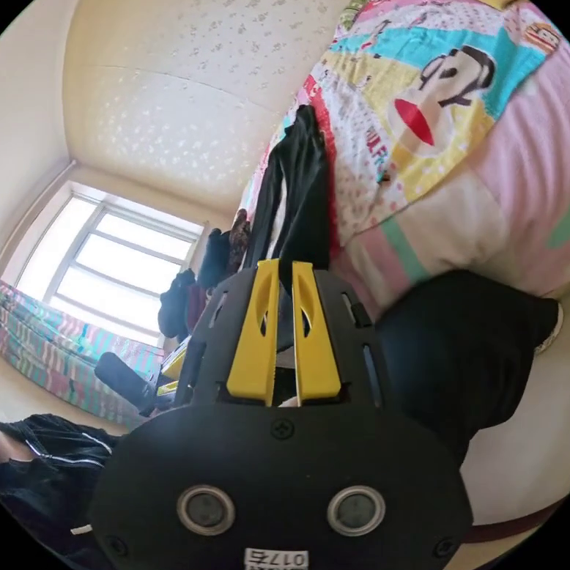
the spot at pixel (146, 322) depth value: 181 cm
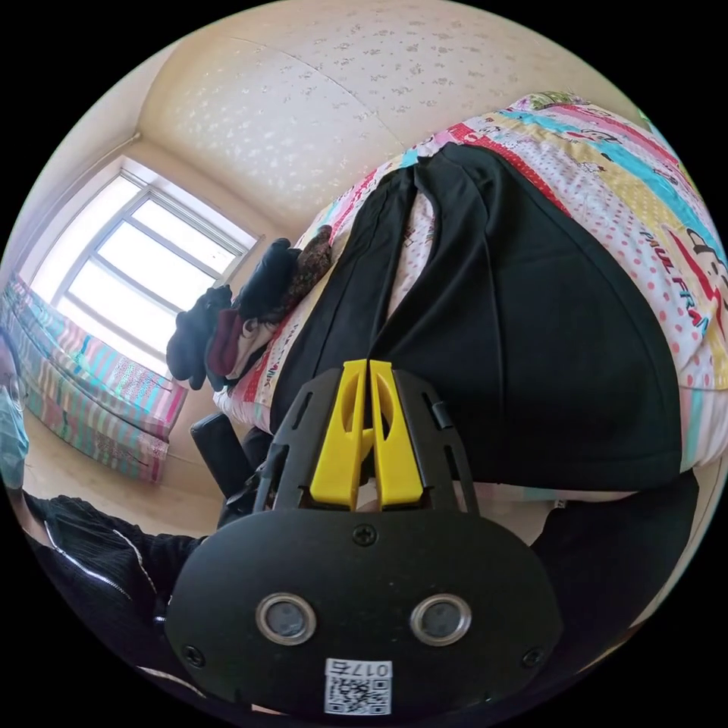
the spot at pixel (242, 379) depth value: 71 cm
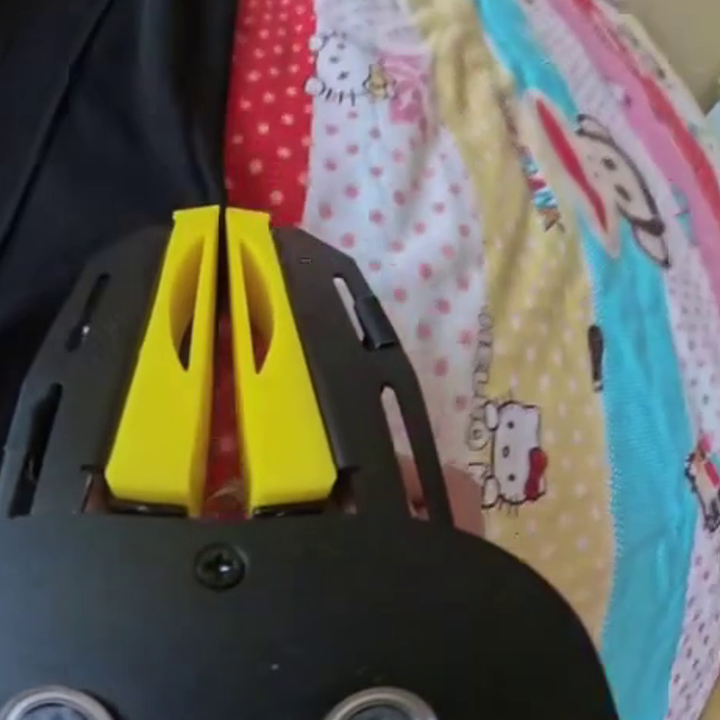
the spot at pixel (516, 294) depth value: 29 cm
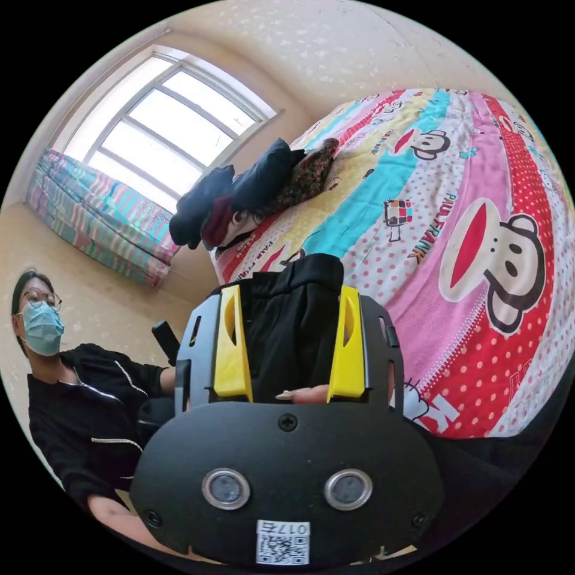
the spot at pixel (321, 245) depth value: 34 cm
